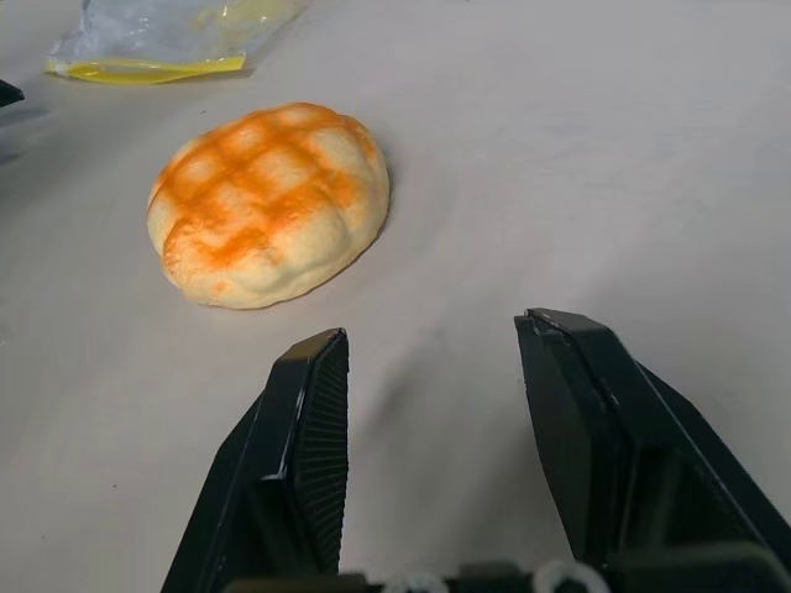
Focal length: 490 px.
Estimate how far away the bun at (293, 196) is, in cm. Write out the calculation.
Actual size ≈ 8.9 cm
Endpoints: (155, 252), (385, 160)
Apparent size = √((385 − 155)² + (252 − 160)²) = 248 px
Distance = focal length × actual size ÷ apparent size = 490 × 8.9 ÷ 248 = 17.6 cm
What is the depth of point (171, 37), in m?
0.328
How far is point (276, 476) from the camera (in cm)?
6.2
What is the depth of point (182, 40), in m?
0.323
